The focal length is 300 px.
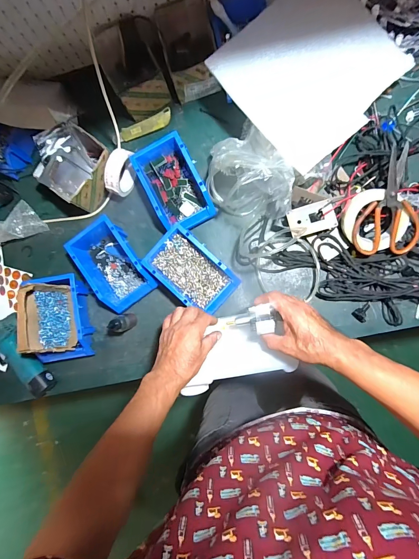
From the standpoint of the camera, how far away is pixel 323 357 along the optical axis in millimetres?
434

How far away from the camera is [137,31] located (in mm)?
622

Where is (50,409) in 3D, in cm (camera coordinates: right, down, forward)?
(-72.9, 59.8, 136.5)

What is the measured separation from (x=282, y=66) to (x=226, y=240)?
0.35 metres

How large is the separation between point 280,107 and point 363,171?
0.690ft

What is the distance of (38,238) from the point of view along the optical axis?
720mm

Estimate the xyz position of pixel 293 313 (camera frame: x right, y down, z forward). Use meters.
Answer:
(0.128, 0.051, 0.461)

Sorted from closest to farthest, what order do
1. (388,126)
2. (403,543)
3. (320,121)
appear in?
(403,543), (320,121), (388,126)

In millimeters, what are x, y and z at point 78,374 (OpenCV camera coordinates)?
(-316, 230, 720)

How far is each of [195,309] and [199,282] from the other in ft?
0.36

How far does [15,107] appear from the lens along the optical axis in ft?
2.09

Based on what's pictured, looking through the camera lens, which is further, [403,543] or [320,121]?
[320,121]

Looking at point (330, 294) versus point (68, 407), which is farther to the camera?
point (68, 407)

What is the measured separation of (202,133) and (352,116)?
306 mm

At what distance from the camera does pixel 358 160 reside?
62.4 cm

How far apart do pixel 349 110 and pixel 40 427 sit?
5.661 ft

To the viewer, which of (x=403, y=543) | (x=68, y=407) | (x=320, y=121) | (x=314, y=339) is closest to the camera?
(x=403, y=543)

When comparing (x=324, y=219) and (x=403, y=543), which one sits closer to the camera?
(x=403, y=543)

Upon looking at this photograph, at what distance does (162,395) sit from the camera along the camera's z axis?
1.430ft

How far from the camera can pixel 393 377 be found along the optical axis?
376 millimetres

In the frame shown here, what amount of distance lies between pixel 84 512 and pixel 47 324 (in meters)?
0.41

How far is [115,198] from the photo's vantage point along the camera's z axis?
0.71m

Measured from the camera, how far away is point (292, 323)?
1.507 feet
